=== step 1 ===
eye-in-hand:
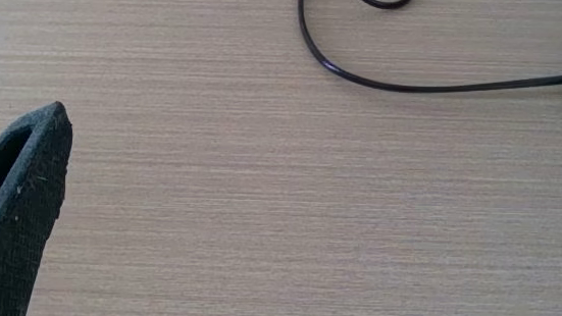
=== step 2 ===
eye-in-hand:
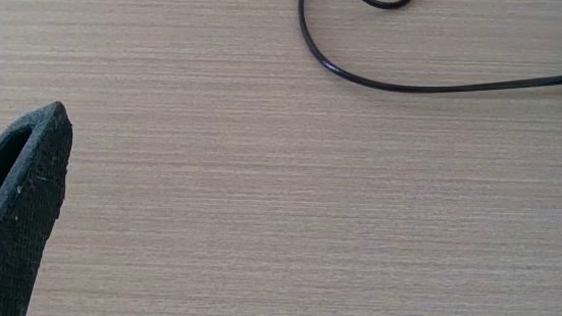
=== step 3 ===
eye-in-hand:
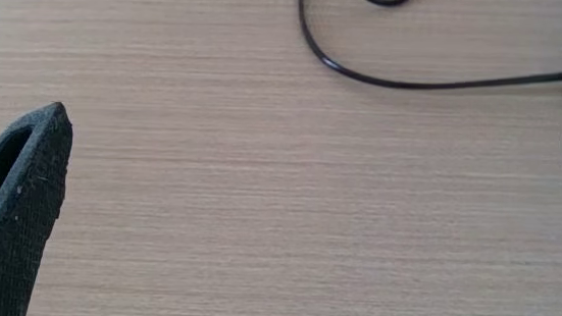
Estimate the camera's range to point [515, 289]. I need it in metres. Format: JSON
{"estimate_m": 0.285}
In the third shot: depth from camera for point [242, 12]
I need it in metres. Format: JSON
{"estimate_m": 0.379}
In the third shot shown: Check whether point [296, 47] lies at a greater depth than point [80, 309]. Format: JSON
{"estimate": true}
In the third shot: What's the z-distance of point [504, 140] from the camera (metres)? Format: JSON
{"estimate_m": 0.330}
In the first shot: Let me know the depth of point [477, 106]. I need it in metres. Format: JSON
{"estimate_m": 0.343}
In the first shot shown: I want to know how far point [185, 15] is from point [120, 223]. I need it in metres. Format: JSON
{"estimate_m": 0.138}
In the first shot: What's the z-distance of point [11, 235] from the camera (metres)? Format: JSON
{"estimate_m": 0.091}
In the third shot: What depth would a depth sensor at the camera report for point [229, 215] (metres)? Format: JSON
{"estimate_m": 0.304}
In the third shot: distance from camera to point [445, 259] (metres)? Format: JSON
{"estimate_m": 0.293}
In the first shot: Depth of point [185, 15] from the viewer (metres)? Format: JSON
{"estimate_m": 0.378}
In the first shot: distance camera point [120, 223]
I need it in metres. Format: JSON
{"estimate_m": 0.301}
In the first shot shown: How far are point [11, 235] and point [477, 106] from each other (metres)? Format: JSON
{"estimate_m": 0.291}
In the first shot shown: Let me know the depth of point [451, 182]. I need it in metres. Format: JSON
{"estimate_m": 0.316}
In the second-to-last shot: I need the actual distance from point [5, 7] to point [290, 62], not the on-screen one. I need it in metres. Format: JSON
{"estimate_m": 0.173}
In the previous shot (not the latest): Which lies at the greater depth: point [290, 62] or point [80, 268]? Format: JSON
{"estimate": "point [290, 62]"}
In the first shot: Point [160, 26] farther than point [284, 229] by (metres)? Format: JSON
{"estimate_m": 0.072}
